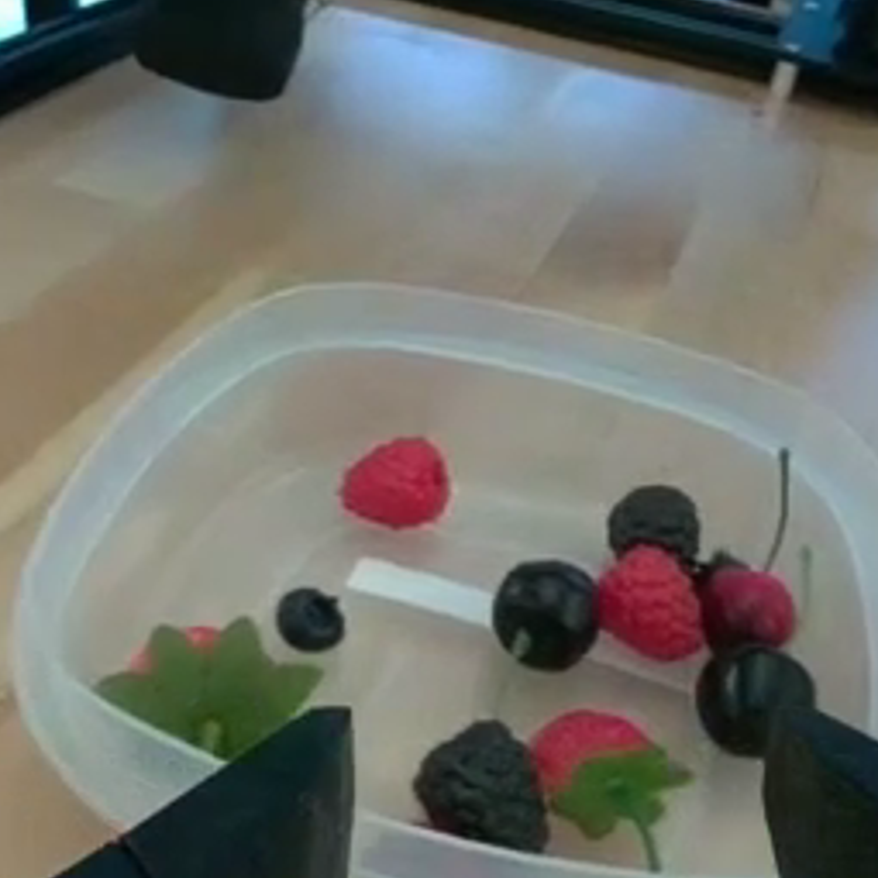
What's the red berry at pixel [401, 476]'s width in inches?
Answer:
1.1
Say the depth of the red berry at pixel [401, 476]. [inches]
Answer:
11.2
